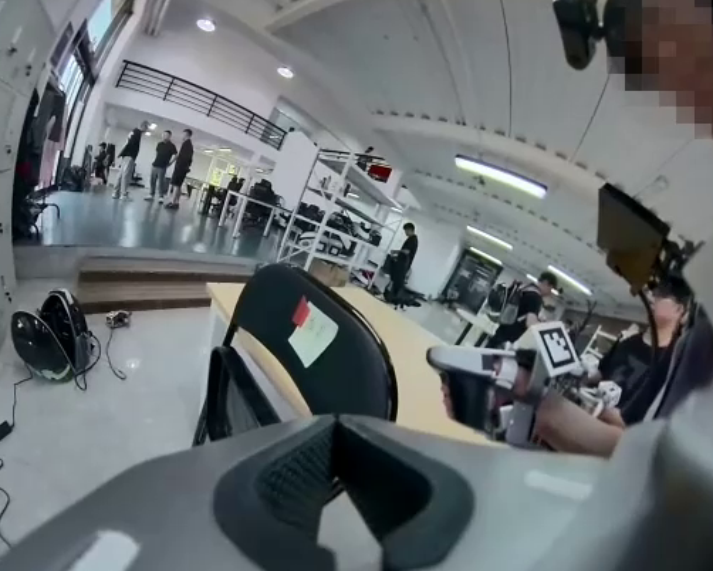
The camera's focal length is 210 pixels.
**How far is the point at (479, 375) from me, looking through this camera in cm? Leave out the unit.**
22.4

**The point at (419, 164) is how far from the point at (155, 287) in cm? Leave out the unit.**
434.3

**Compare the depth of the point at (199, 395) and the point at (155, 287); which is closer to the camera?**
point at (199, 395)

**Depth of the point at (171, 328) minus depth of the point at (311, 281) in cm? Leave out the unit.**
85.8

**What's the camera's distance to the point at (419, 164) in cm? Leave out the unit.**
373.3

